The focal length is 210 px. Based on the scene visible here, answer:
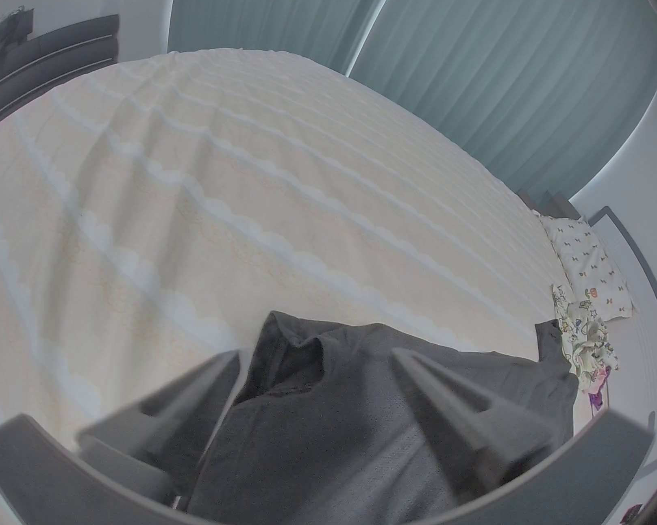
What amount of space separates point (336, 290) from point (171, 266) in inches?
4.49

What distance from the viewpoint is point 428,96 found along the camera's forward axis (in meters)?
0.96

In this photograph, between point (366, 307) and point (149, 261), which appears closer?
point (149, 261)

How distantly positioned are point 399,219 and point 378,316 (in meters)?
0.13

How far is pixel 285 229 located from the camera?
16.6 centimetres

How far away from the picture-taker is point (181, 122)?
0.604 feet

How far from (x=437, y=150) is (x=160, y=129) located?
2.274 ft

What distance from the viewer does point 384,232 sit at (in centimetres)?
21.7

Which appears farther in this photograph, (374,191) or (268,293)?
(374,191)

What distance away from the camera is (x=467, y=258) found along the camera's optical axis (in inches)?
10.63

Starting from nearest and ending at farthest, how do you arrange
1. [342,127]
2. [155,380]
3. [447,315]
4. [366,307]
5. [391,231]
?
[155,380], [366,307], [447,315], [391,231], [342,127]

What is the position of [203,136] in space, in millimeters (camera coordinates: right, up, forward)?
(-135, 136, 184)

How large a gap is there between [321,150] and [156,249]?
0.23m

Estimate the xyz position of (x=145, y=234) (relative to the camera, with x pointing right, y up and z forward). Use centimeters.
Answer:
(-12.3, 1.7, 11.2)

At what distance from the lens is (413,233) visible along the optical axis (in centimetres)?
24.0

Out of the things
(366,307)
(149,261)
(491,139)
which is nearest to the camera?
(149,261)

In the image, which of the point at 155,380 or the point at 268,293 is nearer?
the point at 155,380

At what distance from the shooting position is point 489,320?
222mm

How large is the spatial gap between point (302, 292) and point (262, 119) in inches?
10.06

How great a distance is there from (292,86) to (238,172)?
39.0cm

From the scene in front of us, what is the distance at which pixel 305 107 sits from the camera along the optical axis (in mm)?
332

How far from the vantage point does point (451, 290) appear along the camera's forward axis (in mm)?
216

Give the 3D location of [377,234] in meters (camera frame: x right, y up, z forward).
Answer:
(0.050, 0.027, 0.210)
